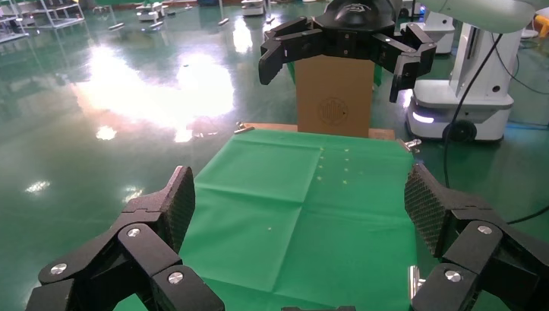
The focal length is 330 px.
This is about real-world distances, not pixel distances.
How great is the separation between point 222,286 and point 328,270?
21.4 cm

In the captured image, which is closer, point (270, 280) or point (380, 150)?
point (270, 280)

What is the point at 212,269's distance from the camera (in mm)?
670

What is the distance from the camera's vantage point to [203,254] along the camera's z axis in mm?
702

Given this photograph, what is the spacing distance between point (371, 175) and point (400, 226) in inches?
8.06

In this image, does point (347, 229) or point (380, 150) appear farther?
point (380, 150)

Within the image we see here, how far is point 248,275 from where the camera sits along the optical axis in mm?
658

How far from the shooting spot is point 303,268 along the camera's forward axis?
67.8cm

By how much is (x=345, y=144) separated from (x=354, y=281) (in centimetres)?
52.8

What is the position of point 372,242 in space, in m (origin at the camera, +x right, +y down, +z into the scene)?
(0.221, 0.197, 0.739)

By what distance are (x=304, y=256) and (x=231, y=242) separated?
163 millimetres

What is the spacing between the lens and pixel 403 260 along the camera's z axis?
0.699 meters

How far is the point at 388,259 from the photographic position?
700 mm

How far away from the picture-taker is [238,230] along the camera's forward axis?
2.494ft

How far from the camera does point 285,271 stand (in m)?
0.670

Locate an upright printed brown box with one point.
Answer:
(334,105)

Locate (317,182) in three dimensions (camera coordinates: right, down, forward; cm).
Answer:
(12.0, 7.4, 91.8)
